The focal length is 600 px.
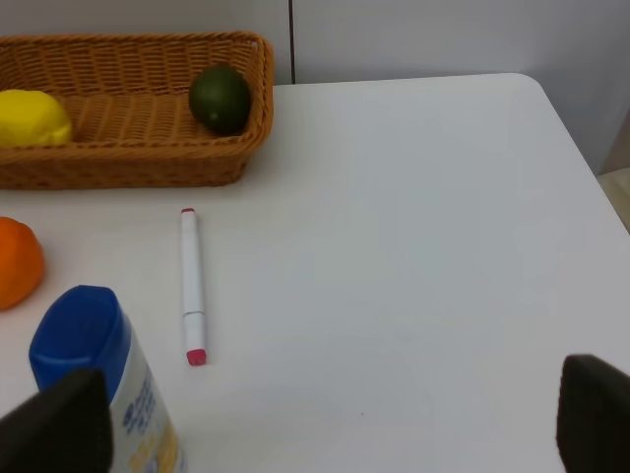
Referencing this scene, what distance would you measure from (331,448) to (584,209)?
0.312 metres

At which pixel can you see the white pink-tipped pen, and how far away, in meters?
(193, 287), 0.450 meters

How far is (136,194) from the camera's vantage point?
536 millimetres

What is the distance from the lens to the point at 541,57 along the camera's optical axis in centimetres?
68.7

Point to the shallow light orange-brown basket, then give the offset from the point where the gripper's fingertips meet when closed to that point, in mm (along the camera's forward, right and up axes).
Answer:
(128,167), offset (389, -162, 90)

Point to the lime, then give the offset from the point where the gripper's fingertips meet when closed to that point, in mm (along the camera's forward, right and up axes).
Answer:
[220,98], offset (425, -91, 157)

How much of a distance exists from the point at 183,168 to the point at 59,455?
1.421 feet

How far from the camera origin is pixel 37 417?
3.76 inches

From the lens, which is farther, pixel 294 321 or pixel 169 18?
pixel 169 18

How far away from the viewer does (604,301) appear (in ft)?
1.511

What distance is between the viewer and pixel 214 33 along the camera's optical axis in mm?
608

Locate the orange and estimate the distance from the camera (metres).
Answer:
[17,260], 0.433 metres

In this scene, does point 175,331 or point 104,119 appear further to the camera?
point 104,119

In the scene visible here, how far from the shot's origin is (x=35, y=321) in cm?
44.3

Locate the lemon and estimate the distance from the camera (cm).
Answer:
(31, 118), 52.3 cm

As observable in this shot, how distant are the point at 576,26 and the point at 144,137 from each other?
476 mm

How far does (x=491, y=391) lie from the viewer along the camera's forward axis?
0.407 m

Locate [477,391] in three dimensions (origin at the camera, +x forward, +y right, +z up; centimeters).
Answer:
(40.7, 10.8, -10.3)

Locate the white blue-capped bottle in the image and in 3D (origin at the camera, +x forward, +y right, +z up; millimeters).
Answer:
[87,335], at (250, -95, -40)

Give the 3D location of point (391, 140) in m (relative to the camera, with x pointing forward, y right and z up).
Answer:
(0.594, 0.073, 0.097)

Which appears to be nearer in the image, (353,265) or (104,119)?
(353,265)

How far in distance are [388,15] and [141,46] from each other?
0.258 meters

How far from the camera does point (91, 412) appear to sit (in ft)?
0.361
